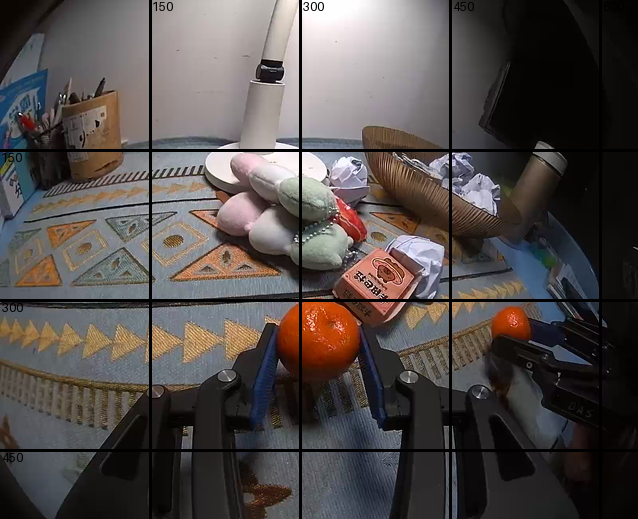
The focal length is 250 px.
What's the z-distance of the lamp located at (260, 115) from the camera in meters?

0.260 m

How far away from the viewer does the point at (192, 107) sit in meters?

0.283 m

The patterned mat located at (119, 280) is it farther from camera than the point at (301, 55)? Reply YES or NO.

NO

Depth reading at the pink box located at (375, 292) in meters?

0.166 m

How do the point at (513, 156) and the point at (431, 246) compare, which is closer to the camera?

The point at (431, 246)

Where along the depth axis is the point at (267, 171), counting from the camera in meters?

0.184 m

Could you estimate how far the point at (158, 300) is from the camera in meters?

0.145 m

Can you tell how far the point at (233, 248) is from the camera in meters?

0.195 m

